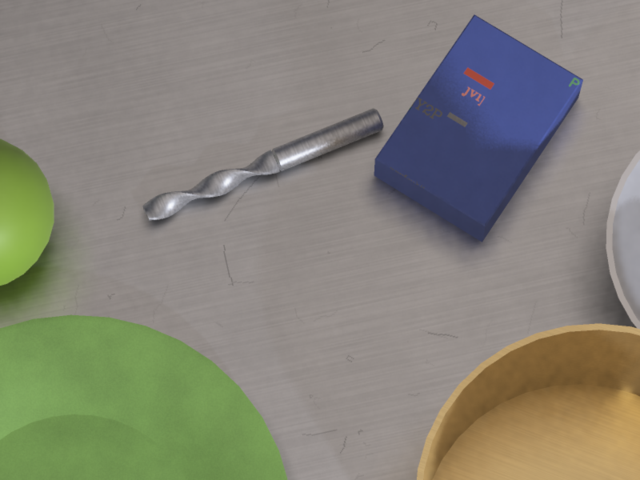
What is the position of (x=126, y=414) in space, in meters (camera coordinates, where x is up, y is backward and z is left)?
(-0.086, -1.272, 0.096)

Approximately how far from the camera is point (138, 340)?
1.269 metres

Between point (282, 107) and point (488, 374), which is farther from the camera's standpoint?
point (282, 107)

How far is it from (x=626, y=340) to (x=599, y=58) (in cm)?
19.4

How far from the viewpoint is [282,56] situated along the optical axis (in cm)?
133.5

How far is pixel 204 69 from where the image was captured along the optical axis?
1333 mm

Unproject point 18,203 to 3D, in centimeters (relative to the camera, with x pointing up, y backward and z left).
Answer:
(1.8, -124.4, 14.6)

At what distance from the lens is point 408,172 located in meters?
1.287

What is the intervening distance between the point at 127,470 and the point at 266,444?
7.1 cm

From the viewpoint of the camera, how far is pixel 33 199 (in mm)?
1251

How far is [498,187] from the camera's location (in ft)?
4.214

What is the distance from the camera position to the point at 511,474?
126.4cm

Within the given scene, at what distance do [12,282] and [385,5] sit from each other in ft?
0.795

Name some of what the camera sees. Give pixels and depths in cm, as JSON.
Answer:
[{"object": "box", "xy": [478, 127], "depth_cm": 129.4}]

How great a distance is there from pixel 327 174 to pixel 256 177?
0.120 ft

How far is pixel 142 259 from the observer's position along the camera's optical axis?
1.302m

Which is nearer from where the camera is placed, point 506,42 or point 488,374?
point 488,374
